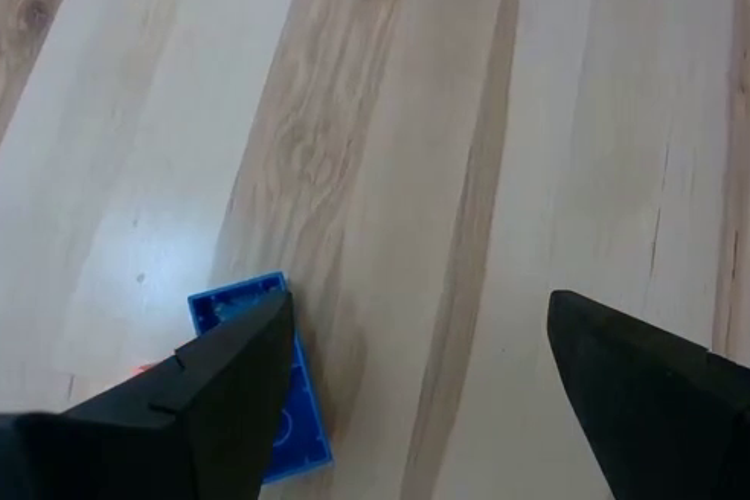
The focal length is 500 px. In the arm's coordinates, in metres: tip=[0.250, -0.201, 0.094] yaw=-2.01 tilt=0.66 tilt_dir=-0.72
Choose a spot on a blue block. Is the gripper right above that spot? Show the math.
Blue block: pixel (301, 447)
Where the gripper would land: (355, 339)
Offset right in the image: about -0.021 m
Offset up in the image: about -0.036 m
Image right, in the arm's axes = (cos(yaw), sin(yaw)) = (cos(-2.01), sin(-2.01)) = (-0.425, -0.905)
Image up, in the arm's axes = (-sin(yaw), cos(yaw)) = (0.905, -0.425)
Move = offset right * image right + offset up * image up = -0.021 * (-0.425, -0.905) + (-0.036) * (0.905, -0.425) = (-0.024, 0.034) m
New position = tip + move = (0.250, -0.201) + (-0.024, 0.034) = (0.226, -0.167) m
Distance to move = sqrt((-0.024)^2 + 0.034^2) = 0.042 m
Lined up (within 0.02 m)? 0.042 >= 0.02, so no
